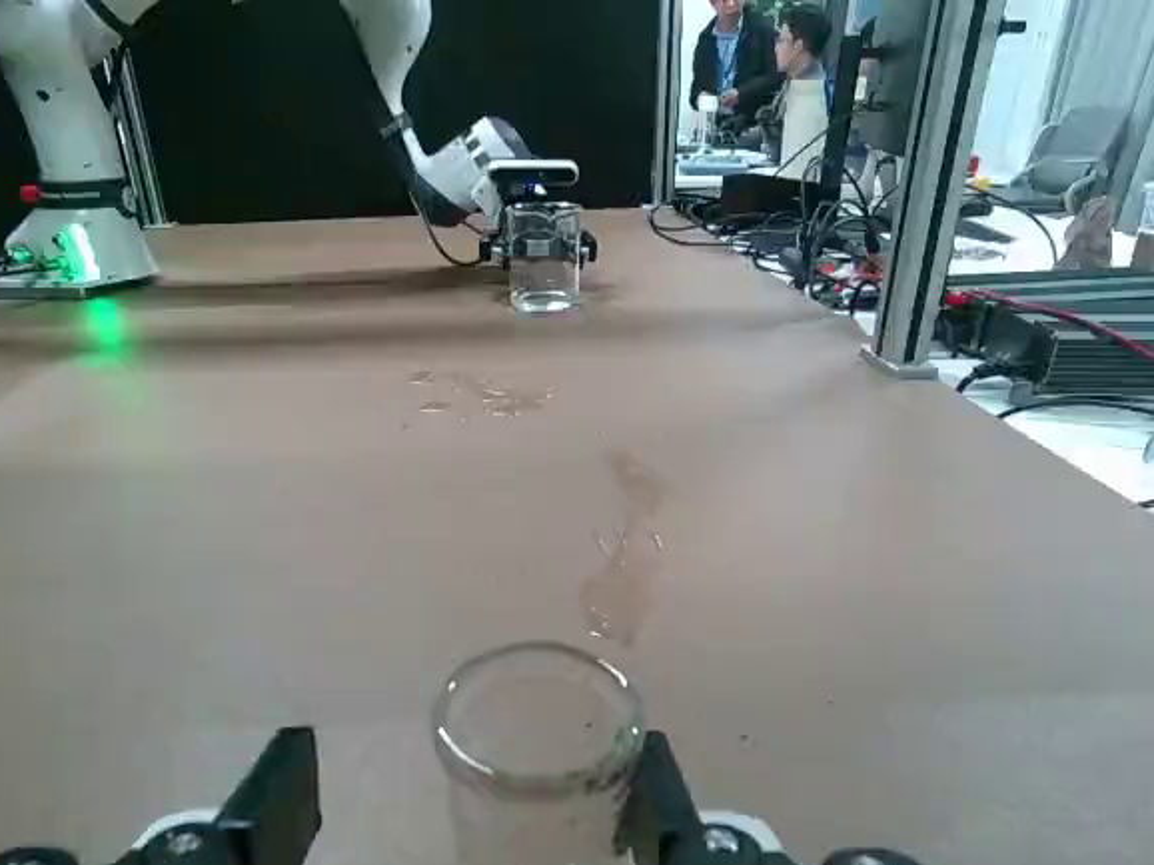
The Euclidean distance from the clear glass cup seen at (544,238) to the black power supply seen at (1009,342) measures 50.4 centimetres.
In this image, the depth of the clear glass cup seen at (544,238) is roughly 92.9 centimetres.
